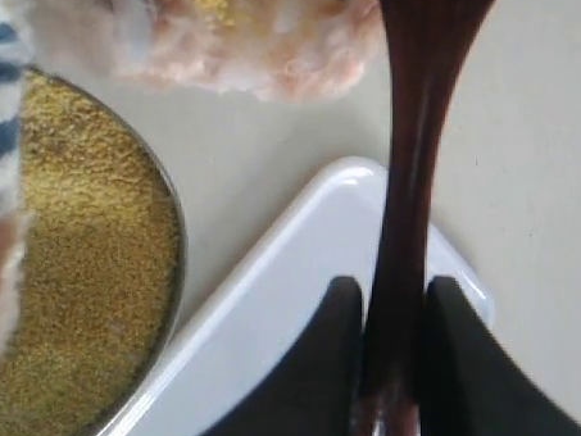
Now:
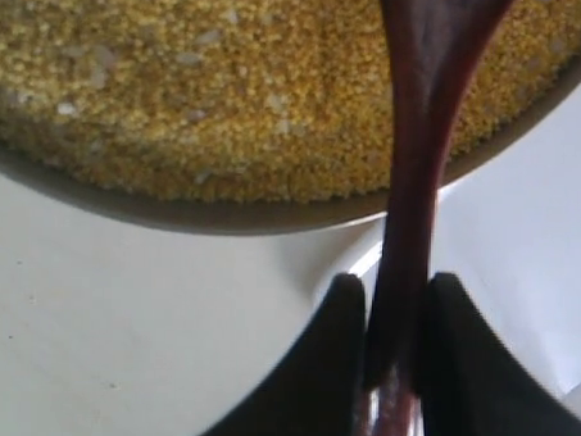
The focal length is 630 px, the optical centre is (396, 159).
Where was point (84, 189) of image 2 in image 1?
out of view
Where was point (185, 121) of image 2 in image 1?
out of view
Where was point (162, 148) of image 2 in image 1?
out of view
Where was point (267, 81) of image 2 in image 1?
out of view
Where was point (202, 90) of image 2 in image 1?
out of view
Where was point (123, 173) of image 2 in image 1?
out of view
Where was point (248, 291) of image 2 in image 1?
out of view
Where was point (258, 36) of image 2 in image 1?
out of view
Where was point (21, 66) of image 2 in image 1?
out of view
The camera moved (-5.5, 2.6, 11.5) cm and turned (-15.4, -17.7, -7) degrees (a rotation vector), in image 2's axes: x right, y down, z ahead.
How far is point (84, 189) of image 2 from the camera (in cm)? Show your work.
Same point in image 1: out of view, so can't triangulate
Estimated depth ≈ 12.3 cm
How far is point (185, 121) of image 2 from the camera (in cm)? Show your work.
Same point in image 1: out of view, so can't triangulate
Estimated depth ≈ 12.4 cm
